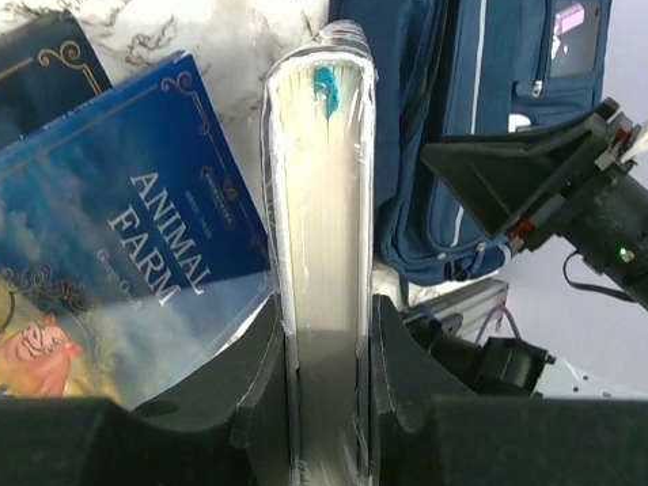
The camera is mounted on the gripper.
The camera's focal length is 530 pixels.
(1) Do you have the bag in sight? (yes/no)
Solution: yes
